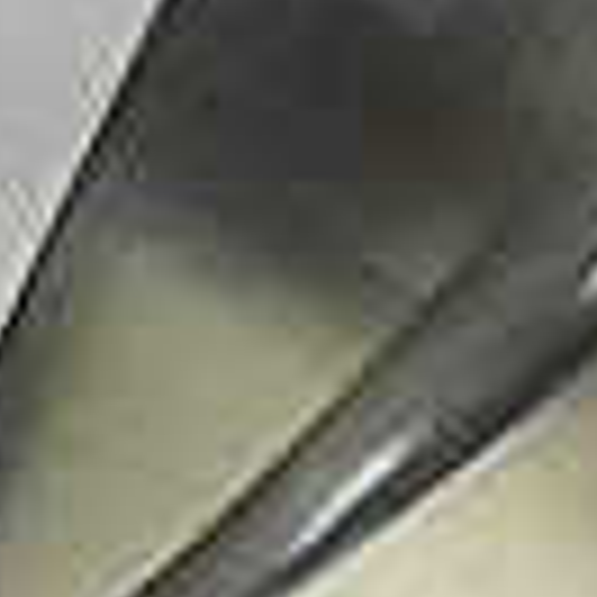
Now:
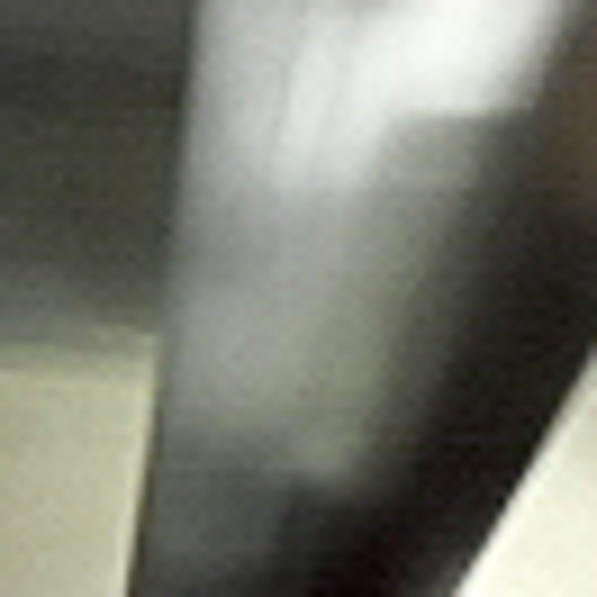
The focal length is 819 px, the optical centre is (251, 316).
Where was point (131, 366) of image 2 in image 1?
[426, 240]
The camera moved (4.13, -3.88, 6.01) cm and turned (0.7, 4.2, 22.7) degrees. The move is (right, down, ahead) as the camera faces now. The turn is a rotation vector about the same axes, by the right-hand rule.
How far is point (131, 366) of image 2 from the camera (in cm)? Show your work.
Same point in image 1: (426, 240)
Lens distortion: small
Corrected for the turn = (426, 240) rotated by (-0.7, -4.2, -22.7) degrees = (325, 201)
Parallax in x = 325 − 131 = 194 px
Pixels from centre = 325 − 251 = 74 px
Depth = (focal length × move right − pixels from centre × move ahead) ÷ parallax = (819 × 4.13 − 74 × 6.01) ÷ 194 = (3382.47 − 444.74) ÷ 194 = 2937.73 ÷ 194 = 15.1 cm
